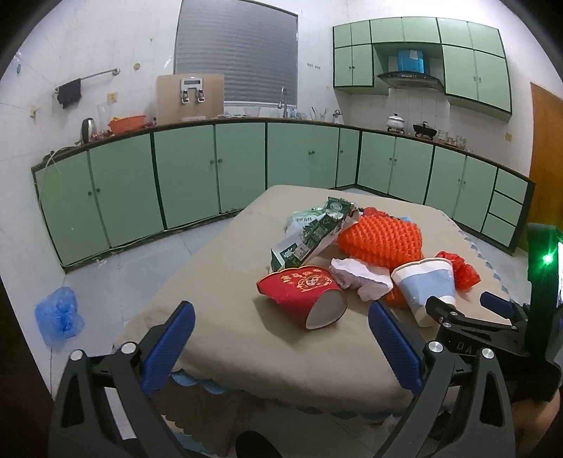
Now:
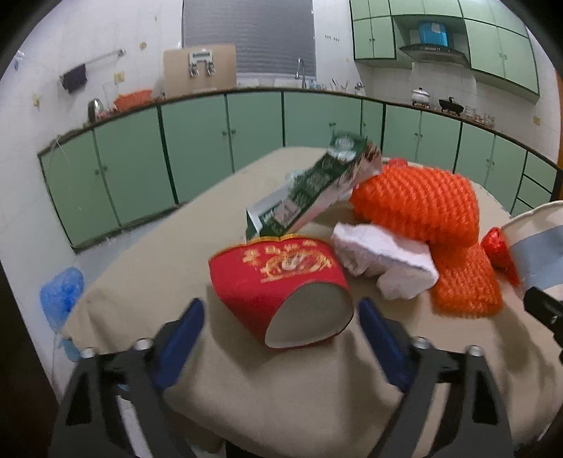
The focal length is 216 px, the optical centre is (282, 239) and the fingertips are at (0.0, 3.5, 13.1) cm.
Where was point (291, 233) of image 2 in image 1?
[304, 264]
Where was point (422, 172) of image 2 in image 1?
[383, 221]
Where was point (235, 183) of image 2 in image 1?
[246, 222]
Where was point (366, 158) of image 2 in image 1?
[349, 215]
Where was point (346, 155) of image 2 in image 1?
[338, 215]
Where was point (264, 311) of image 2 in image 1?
[305, 308]
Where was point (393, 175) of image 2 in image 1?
[363, 225]
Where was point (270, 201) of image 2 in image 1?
[287, 243]
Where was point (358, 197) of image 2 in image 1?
[341, 240]
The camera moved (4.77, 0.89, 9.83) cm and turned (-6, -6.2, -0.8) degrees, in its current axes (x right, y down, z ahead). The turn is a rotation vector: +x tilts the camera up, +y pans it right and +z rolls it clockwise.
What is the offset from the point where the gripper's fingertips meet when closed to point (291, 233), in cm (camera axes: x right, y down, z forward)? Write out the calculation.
Same point in image 1: (304, 264)
Lens distortion: small
Without the rotation = (304, 264) rotated by (6, 6.2, 0.8) degrees = (328, 242)
Disparity in x = 328 - 291 = 37 px
Pixels from centre = 328 - 282 = 46 px
Depth = (focal length · move right - pixels from centre · move ahead) / disparity = (216 · 4.77 - 46 · 9.83) / 37 = (1030.32 - 452.18) / 37 = 578.14 / 37 = 15.6 cm
Right of the camera = (x - centre x) · depth / focal length = (291 - 282) · 15.6 / 216 = 0.7 cm
Down from the camera = (y - centre y) · depth / focal length = (233 - 239) · 15.6 / 216 = -0.4 cm
From the fingertips = (right, down, depth) - fingertips = (0.7, -0.4, 15.6) - (0.0, 3.5, 13.1) = (0.7, -3.9, 2.5) cm
Between the fingers? no
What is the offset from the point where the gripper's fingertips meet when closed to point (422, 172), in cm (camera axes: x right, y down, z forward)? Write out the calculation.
Same point in image 1: (383, 221)
Lens distortion: too large to triangulate
Depth by eye ≈ 14.8 cm
Right of the camera ≈ 11.8 cm
Down from the camera ≈ -5.7 cm
From the fingertips = (right, down, depth) - fingertips = (11.8, -5.7, 14.8) - (0.0, 3.5, 13.1) = (11.8, -9.2, 1.7) cm
Between the fingers? no
